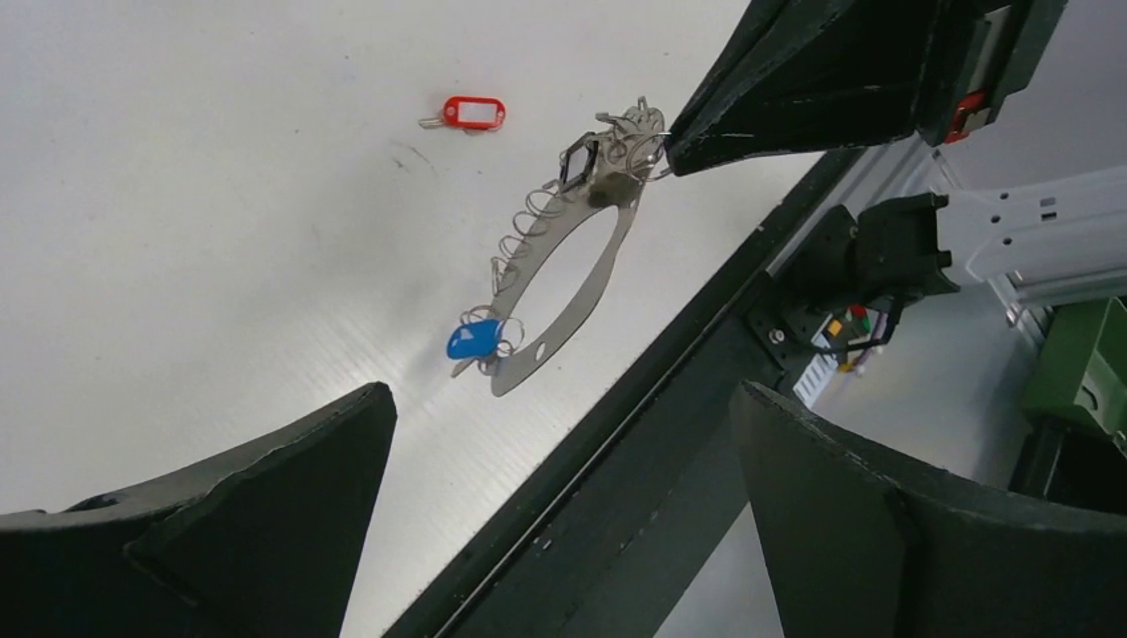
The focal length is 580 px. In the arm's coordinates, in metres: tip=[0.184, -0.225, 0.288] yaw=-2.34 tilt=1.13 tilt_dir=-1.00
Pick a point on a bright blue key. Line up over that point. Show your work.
Bright blue key: pixel (475, 338)
Going straight down, the gripper lands at: (394, 425)
Offset right in the image ~ 0.025 m
Offset up in the image ~ 0.045 m
Image right, in the arm's axes = (cos(yaw), sin(yaw)) = (cos(-2.34), sin(-2.34)) = (-0.696, -0.718)
Image up, in the arm's axes = (-sin(yaw), cos(yaw)) = (0.718, -0.696)
Move = offset right * image right + offset up * image up = 0.025 * (-0.696, -0.718) + 0.045 * (0.718, -0.696) = (0.015, -0.049) m
Goal = tip + move = (0.184, -0.225) + (0.015, -0.049) = (0.199, -0.274) m
Length of the move = sqrt(0.015**2 + (-0.049)**2) = 0.051 m
Lined up before the move (within 0.02 m)? 0.051 >= 0.02, so no
